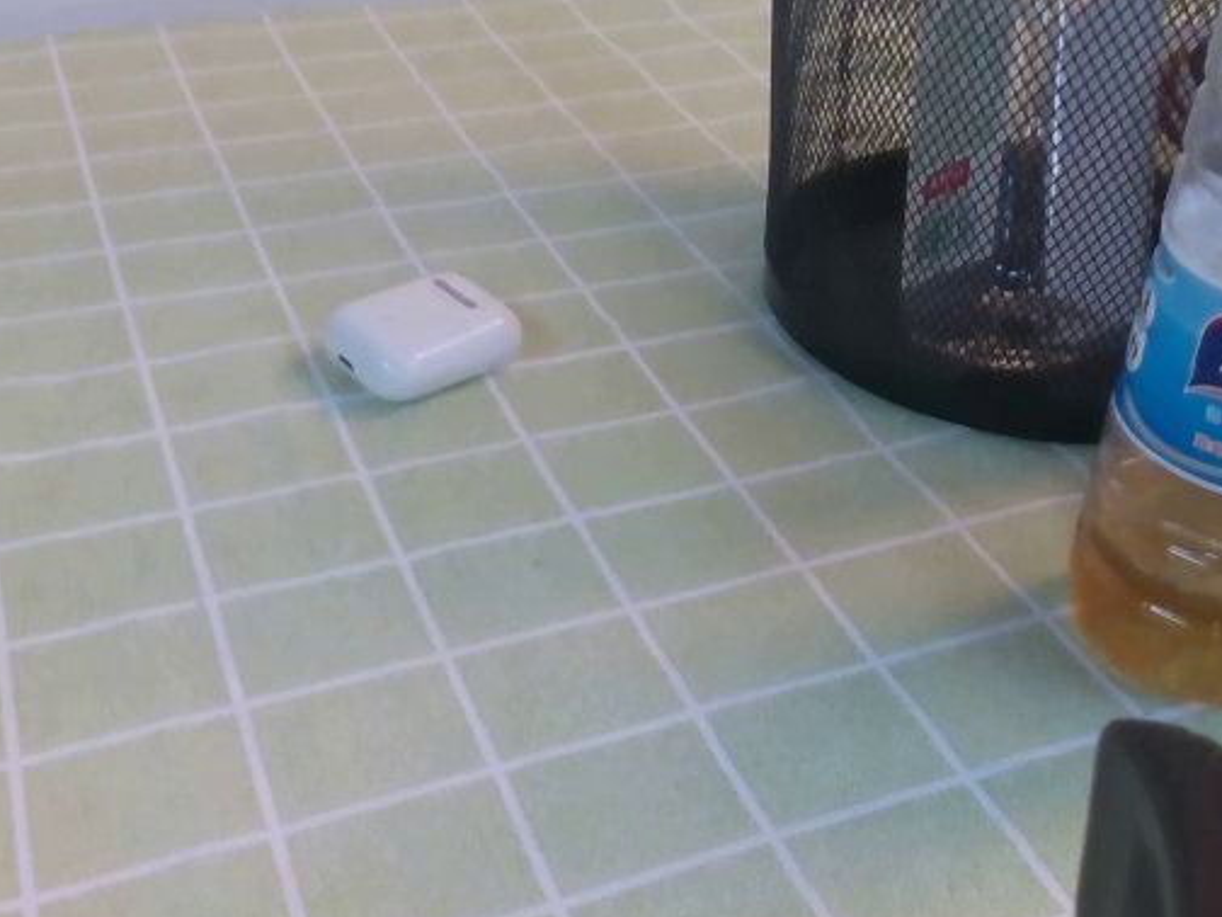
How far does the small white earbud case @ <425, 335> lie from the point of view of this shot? 436 millimeters
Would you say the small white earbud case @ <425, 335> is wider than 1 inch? yes
